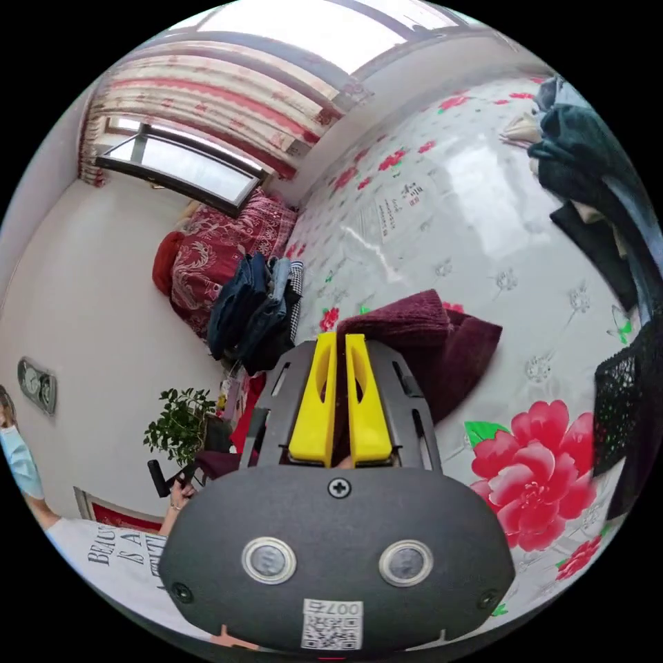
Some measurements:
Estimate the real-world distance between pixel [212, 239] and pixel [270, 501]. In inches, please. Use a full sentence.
Pixel [212, 239] and pixel [270, 501] sit about 55.7 inches from each other.
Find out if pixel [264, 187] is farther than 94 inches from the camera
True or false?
False.
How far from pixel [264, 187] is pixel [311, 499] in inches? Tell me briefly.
Straight-line distance, pixel [311, 499] to pixel [264, 187]: 76.1 inches.
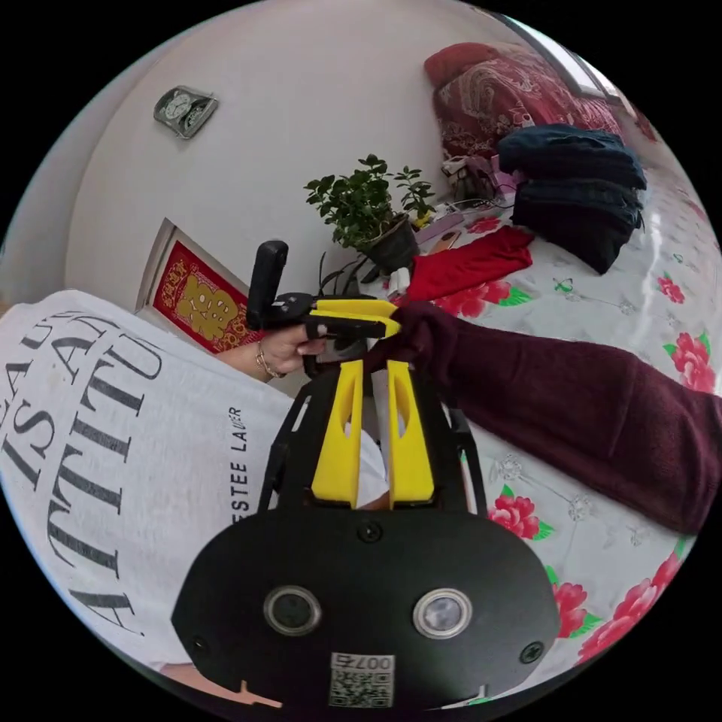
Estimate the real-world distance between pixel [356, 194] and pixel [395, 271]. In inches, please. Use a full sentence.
Pixel [356, 194] and pixel [395, 271] sit about 12.0 inches from each other.
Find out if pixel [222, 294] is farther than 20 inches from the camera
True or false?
True.
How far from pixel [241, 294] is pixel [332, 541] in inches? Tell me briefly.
Straight-line distance, pixel [332, 541] to pixel [241, 294]: 56.3 inches.
